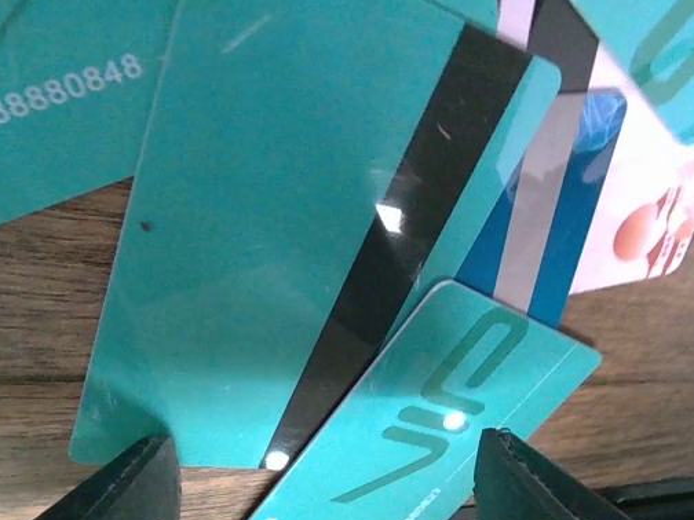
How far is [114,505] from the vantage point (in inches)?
2.61

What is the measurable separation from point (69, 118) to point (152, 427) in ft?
0.175

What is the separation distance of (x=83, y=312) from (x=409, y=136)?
0.175 ft

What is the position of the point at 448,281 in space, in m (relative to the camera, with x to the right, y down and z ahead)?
(0.018, 0.004, 0.096)

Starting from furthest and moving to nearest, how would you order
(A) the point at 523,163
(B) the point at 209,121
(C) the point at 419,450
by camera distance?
(C) the point at 419,450
(A) the point at 523,163
(B) the point at 209,121

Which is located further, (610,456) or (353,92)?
(610,456)

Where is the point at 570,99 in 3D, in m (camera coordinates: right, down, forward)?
(0.034, -0.025, 0.085)

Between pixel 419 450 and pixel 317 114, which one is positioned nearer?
pixel 317 114

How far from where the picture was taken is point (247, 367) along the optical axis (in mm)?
91

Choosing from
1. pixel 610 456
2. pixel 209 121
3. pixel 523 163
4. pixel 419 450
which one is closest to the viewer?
pixel 209 121

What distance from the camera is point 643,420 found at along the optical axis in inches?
5.79

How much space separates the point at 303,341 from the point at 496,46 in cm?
5.4

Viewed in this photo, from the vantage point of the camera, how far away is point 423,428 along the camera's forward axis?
0.115 meters

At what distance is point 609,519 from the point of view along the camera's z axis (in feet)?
0.206

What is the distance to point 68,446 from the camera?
8.7 cm

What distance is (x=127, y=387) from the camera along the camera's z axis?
84mm

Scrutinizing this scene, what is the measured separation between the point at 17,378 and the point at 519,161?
8.4 cm

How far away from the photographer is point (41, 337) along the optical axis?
7.5cm

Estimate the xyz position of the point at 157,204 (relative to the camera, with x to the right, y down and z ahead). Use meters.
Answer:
(-0.025, -0.007, 0.071)

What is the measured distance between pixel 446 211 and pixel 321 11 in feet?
0.121

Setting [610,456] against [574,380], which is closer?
[574,380]

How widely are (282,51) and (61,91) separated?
26 mm

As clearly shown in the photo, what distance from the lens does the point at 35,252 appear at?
69mm
